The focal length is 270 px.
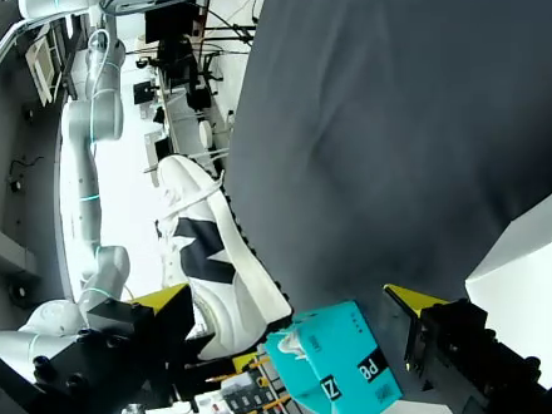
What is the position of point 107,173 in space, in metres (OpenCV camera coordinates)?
(-2.594, -0.464, 3.449)

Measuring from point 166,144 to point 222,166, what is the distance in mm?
926

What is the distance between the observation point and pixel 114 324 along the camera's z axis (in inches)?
2.59

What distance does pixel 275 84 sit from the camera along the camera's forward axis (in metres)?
0.586

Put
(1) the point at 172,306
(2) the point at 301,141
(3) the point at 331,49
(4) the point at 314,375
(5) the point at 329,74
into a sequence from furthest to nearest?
(4) the point at 314,375 → (2) the point at 301,141 → (5) the point at 329,74 → (3) the point at 331,49 → (1) the point at 172,306

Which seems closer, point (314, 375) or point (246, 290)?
point (246, 290)

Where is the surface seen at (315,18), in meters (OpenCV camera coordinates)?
(0.069, -0.344, 0.391)

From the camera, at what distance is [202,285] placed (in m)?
0.283

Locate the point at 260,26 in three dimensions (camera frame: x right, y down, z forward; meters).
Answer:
(-0.045, -0.455, 0.560)

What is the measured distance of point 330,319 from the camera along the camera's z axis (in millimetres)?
515

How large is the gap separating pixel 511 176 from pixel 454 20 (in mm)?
189

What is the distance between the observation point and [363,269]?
49.2 cm

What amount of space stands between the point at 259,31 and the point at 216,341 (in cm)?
67.4

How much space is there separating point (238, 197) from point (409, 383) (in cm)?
90.4

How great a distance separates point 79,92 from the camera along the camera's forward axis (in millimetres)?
3941

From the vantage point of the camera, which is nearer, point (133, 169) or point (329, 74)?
point (329, 74)

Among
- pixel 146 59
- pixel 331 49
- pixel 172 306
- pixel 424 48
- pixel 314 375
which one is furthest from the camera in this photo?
pixel 146 59

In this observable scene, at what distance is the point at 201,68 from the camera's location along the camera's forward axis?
3.370 meters

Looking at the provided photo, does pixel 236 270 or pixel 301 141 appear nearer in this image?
pixel 236 270

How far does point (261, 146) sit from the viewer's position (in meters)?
0.753

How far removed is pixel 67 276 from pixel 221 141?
9.236 feet

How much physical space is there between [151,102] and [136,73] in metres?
1.146

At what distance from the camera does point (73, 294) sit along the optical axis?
2338 mm
